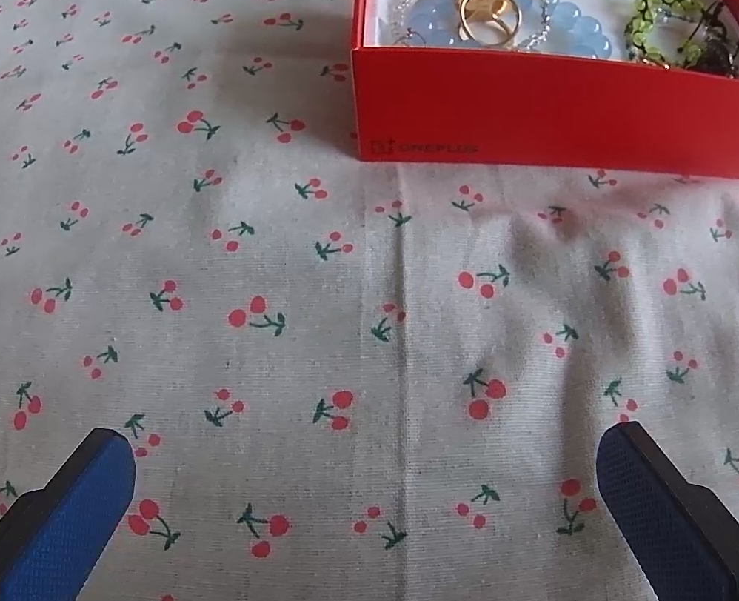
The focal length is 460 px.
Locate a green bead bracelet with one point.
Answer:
[651,19]

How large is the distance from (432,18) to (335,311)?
0.382 ft

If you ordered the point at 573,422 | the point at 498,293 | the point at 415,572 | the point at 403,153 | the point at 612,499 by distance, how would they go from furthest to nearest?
the point at 403,153 → the point at 498,293 → the point at 573,422 → the point at 415,572 → the point at 612,499

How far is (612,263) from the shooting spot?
0.607ft

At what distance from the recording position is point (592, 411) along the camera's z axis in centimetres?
16.4

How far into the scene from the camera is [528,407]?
0.543 feet

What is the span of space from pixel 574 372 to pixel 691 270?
2.60 inches

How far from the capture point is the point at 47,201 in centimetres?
20.2

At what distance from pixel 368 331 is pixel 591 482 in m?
0.087

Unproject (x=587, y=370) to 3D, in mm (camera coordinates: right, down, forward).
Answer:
(72, 24, 170)

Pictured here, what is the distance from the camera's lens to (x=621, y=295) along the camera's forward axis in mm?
180

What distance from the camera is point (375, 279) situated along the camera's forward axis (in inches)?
7.27

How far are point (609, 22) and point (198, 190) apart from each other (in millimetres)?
186

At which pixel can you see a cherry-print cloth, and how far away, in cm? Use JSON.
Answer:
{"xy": [294, 282], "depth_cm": 18.4}

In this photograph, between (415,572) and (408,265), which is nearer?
(415,572)

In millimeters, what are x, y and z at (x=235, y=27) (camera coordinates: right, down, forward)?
(-67, -134, 240)

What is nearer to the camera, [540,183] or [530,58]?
[530,58]

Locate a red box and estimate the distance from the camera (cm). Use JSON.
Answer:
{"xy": [560, 119], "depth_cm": 18.2}

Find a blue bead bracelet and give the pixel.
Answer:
[579, 27]

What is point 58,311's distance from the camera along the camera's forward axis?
0.594 ft

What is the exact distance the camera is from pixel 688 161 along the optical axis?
194 mm
